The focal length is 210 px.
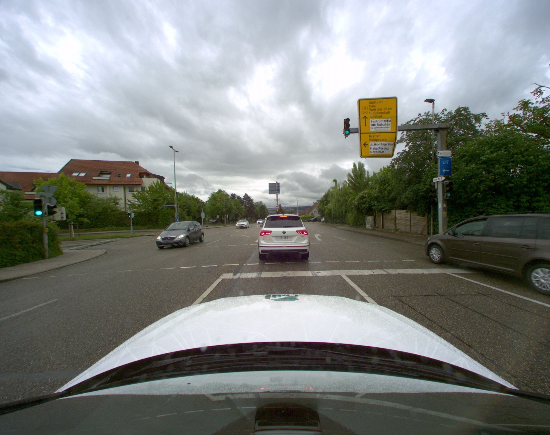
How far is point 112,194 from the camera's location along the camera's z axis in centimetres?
4009

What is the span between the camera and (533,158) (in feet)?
27.6

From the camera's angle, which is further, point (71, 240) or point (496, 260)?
point (71, 240)

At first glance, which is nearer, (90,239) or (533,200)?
(533,200)

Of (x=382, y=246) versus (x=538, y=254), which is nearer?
(x=538, y=254)

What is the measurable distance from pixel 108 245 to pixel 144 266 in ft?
47.3

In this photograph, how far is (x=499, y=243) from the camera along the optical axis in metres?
4.84

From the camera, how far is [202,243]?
14.2 meters

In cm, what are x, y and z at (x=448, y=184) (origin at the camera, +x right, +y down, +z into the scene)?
(860, -160, 1045)

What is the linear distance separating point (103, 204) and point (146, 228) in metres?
8.18

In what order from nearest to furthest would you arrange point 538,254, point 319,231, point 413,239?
1. point 538,254
2. point 413,239
3. point 319,231

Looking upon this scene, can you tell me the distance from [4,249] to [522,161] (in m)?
22.2

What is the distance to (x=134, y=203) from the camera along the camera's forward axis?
34.6 m

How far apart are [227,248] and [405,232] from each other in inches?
552

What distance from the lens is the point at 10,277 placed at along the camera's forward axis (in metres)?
6.58

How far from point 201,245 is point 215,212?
5143 centimetres

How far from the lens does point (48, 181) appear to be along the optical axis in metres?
33.8

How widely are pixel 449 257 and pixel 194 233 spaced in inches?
520

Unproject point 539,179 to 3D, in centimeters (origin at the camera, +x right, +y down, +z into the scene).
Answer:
(1092, -150, 861)

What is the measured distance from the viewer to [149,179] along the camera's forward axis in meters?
42.2

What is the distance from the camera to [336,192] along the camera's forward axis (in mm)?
34980

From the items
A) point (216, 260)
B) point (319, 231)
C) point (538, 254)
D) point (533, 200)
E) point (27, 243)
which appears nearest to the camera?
point (538, 254)

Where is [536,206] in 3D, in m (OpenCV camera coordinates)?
(10.94, -0.42, 8.72)
